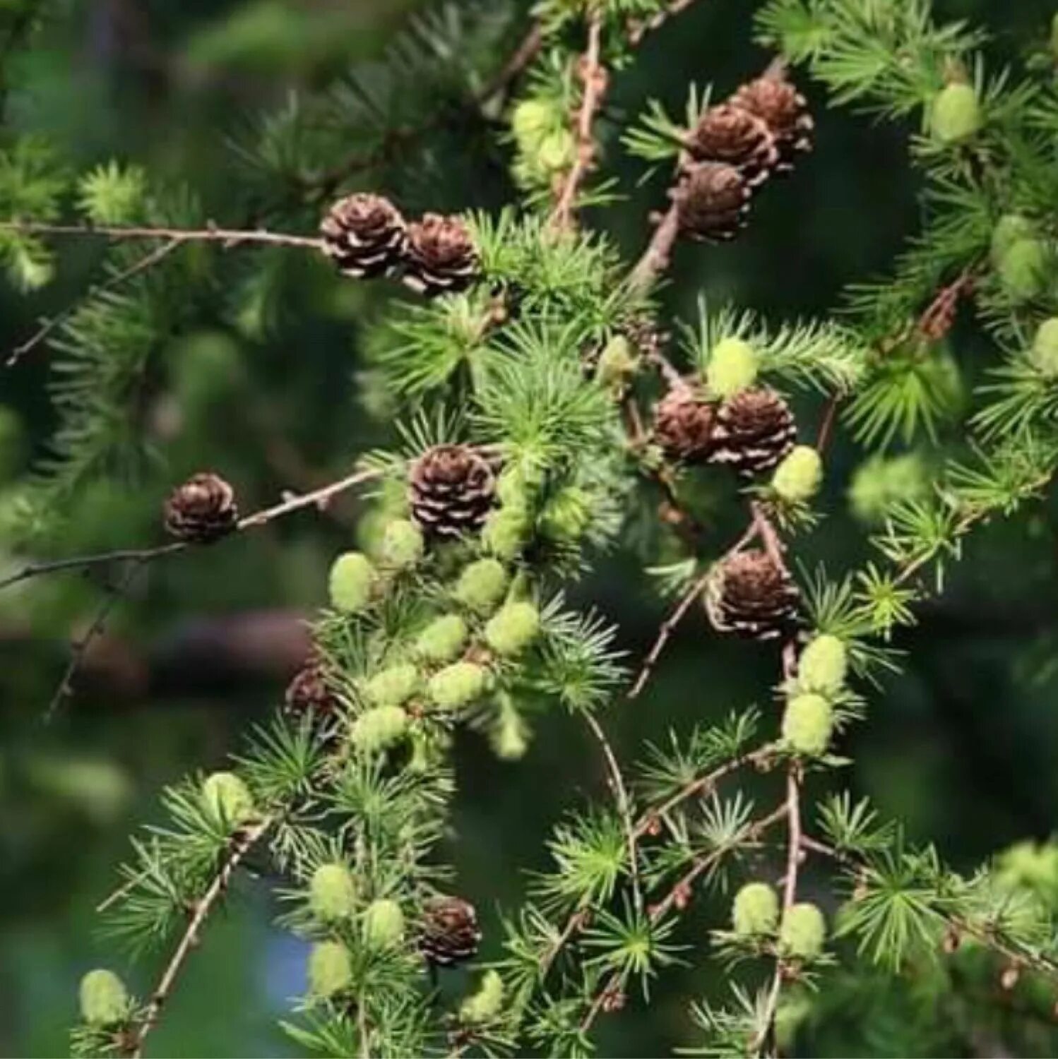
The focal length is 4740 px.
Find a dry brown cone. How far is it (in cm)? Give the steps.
Position in the image: (778, 114)
Endpoints: (757, 78), (801, 154)
Apparent span = √((801 - 757)² + (154 - 78)²) = 88 px
Actual span ≈ 2.2 cm
Depth = focal length × actual span / apparent span = 4740 × 2.2 / 88 = 118.5 cm
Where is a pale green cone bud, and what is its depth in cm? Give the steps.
Position in the image: (351, 582)
Endpoints: (347, 613), (355, 552)
Apparent span = √((355 - 347)² + (613 - 552)²) = 62 px
Actual span ≈ 1.4 cm
Depth = focal length × actual span / apparent span = 4740 × 1.4 / 62 = 107.0 cm
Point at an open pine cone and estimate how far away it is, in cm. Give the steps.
Position in the image: (451, 491)
Endpoints: (442, 536), (460, 445)
Apparent span = √((460 - 442)² + (536 - 445)²) = 93 px
Actual span ≈ 2.1 cm
Depth = focal length × actual span / apparent span = 4740 × 2.1 / 93 = 107.0 cm
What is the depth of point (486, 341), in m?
1.176
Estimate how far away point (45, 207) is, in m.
1.323
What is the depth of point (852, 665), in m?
1.112
